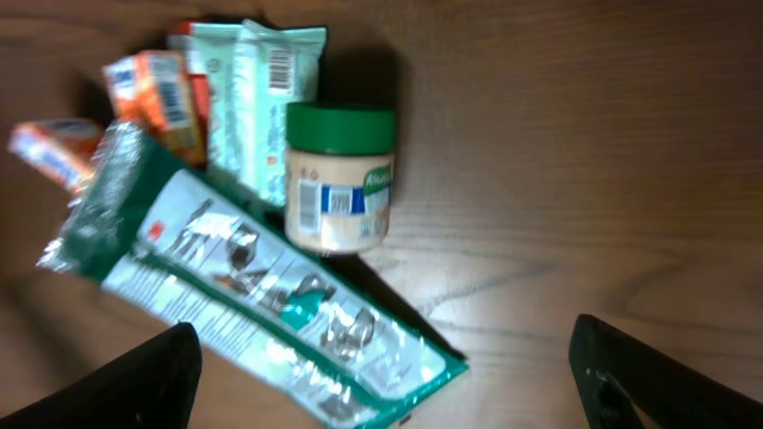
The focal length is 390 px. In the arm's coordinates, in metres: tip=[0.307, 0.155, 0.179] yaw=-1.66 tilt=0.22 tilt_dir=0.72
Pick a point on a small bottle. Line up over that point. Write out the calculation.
Small bottle: at (340, 136)
Where the gripper would land: (421, 189)
Offset right in the image ≈ -0.041 m
Offset up in the image ≈ 0.042 m
Image right, in the arm's axes = (cos(yaw), sin(yaw)) = (cos(-1.66), sin(-1.66)) = (-0.089, -0.996)
Image up, in the arm's axes = (-sin(yaw), cos(yaw)) = (0.996, -0.089)
Move = offset right × image right + offset up × image up = -0.041 × (-0.089, -0.996) + 0.042 × (0.996, -0.089) = (0.045, 0.037) m
Goal = tip + move = (0.307, 0.155) + (0.045, 0.037) = (0.352, 0.192) m
Length of the move = √(0.045² + 0.037²) = 0.058 m
Lined up already (within 0.02 m)? 0.058 ≥ 0.02, so no
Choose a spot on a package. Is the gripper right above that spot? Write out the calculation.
Package: at (192, 257)
Where the gripper would land: (421, 189)
Offset right in the image ≈ -0.154 m
Offset up in the image ≈ -0.044 m
Image right, in the arm's axes = (cos(yaw), sin(yaw)) = (cos(-1.66), sin(-1.66)) = (-0.089, -0.996)
Image up, in the arm's axes = (-sin(yaw), cos(yaw)) = (0.996, -0.089)
Move = offset right × image right + offset up × image up = -0.154 × (-0.089, -0.996) + (-0.044) × (0.996, -0.089) = (-0.030, 0.157) m
Goal = tip + move = (0.307, 0.155) + (-0.030, 0.157) = (0.277, 0.312) m
Length of the move = √((-0.030)² + 0.157²) = 0.160 m
Lined up (within 0.02 m)? 0.160 ≥ 0.02, so no
